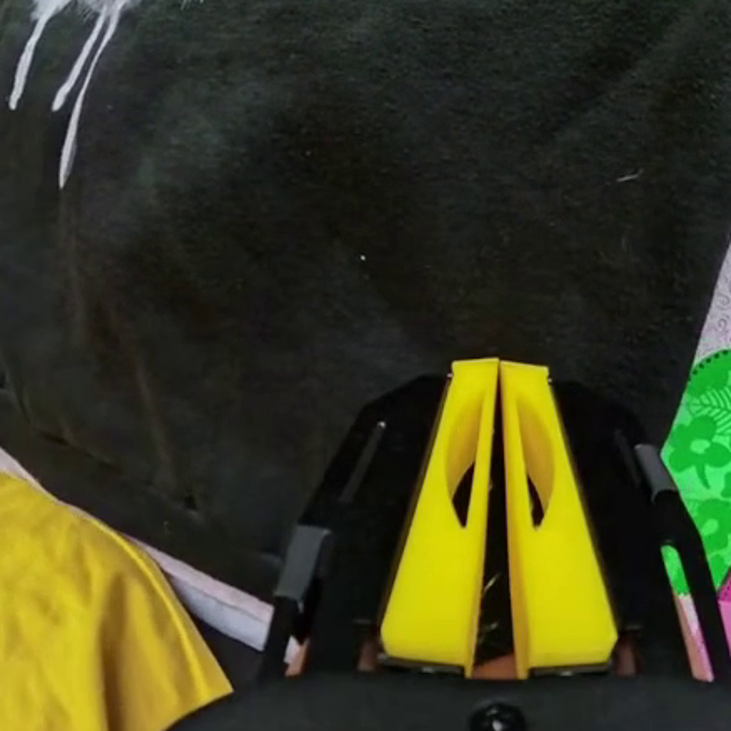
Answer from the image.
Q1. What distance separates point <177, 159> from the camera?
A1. 19.7 centimetres

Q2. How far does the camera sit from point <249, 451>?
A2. 23.4 centimetres

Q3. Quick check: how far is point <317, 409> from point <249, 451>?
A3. 4.9 centimetres

